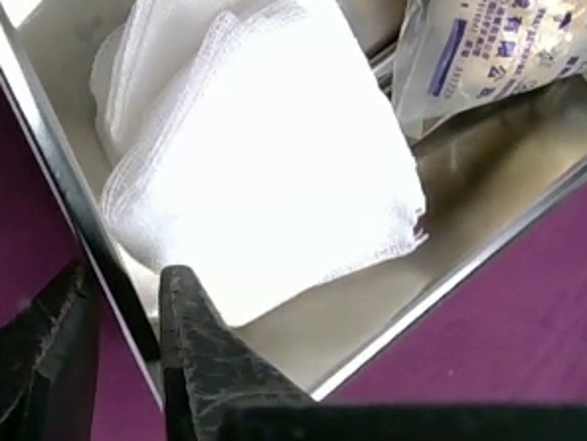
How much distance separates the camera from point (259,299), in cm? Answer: about 17.4 centimeters
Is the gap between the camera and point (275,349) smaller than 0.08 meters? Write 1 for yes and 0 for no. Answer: 0
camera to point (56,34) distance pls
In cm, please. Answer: about 14.7 centimeters
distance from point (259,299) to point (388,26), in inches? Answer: about 3.3 inches
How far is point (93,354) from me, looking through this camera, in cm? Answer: about 13.3 centimeters
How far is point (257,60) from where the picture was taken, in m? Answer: about 0.149 meters
